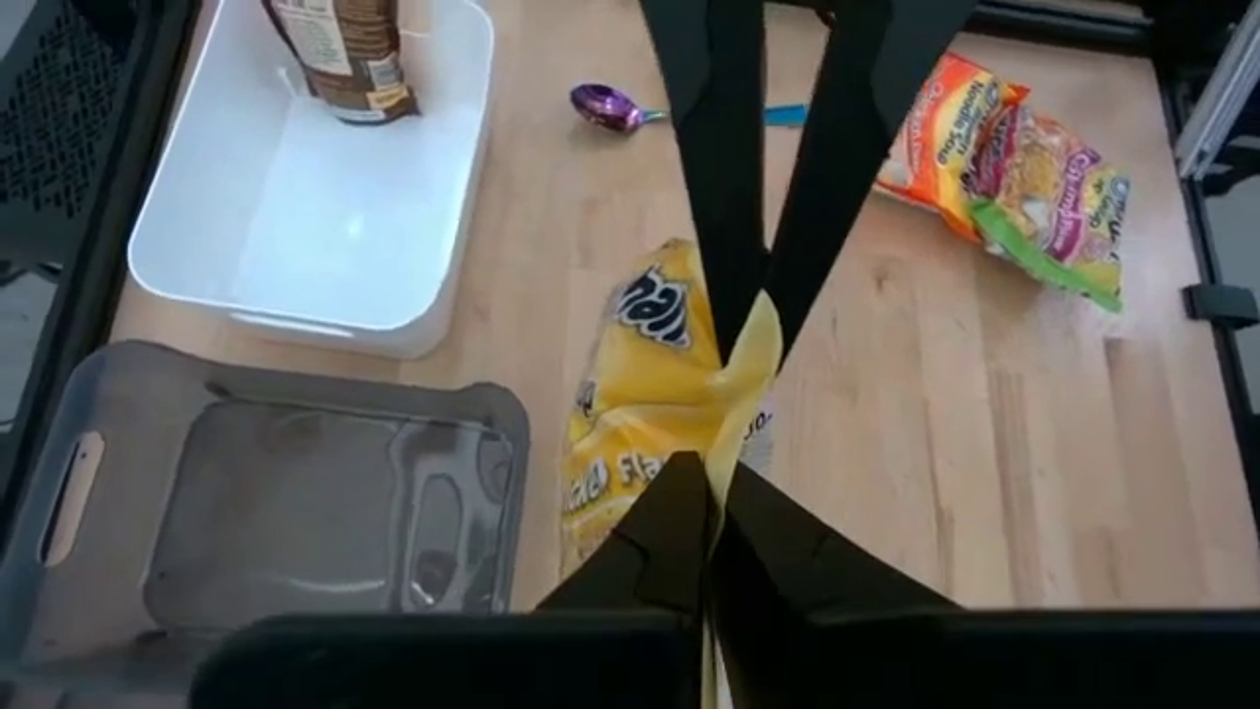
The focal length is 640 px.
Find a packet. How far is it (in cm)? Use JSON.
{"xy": [1048, 190], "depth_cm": 41.5}
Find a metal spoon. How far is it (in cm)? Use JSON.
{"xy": [605, 107], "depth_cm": 41.6}
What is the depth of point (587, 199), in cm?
41.6
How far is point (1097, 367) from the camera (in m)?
0.439
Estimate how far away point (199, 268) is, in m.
0.331
